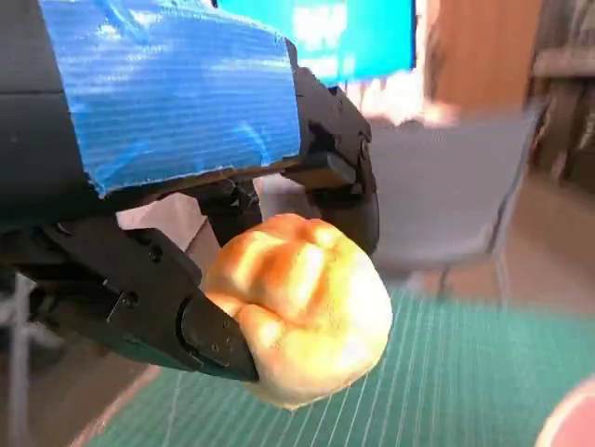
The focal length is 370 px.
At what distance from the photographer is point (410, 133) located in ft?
2.23

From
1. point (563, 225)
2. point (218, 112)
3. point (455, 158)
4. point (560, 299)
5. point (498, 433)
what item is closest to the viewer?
point (218, 112)

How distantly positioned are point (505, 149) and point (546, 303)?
946 millimetres

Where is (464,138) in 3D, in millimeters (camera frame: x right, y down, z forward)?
(316, -164, 682)

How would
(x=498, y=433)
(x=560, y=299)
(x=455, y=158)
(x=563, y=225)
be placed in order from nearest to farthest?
1. (x=498, y=433)
2. (x=455, y=158)
3. (x=560, y=299)
4. (x=563, y=225)

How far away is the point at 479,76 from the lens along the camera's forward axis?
282.6 centimetres

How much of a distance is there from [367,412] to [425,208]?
60.3 cm

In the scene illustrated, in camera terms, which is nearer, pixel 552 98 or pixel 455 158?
pixel 455 158

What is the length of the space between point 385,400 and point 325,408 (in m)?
0.04

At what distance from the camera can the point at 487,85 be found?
111.28 inches

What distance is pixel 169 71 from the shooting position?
0.06 meters

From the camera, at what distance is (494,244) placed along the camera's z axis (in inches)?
32.59

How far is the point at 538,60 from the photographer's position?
8.791 feet

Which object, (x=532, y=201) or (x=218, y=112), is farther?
(x=532, y=201)

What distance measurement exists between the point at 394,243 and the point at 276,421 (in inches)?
25.40

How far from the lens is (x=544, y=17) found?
2624 mm

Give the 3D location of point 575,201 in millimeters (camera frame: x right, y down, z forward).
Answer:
(1717, -149, 2224)

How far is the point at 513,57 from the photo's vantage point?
2.71 meters

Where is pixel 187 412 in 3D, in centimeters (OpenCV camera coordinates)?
(-7.3, 12.4, 24.1)

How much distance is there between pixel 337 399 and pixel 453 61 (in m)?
3.20

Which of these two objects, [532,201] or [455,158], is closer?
[455,158]

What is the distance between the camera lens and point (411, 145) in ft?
2.27

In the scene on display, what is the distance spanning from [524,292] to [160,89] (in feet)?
5.44
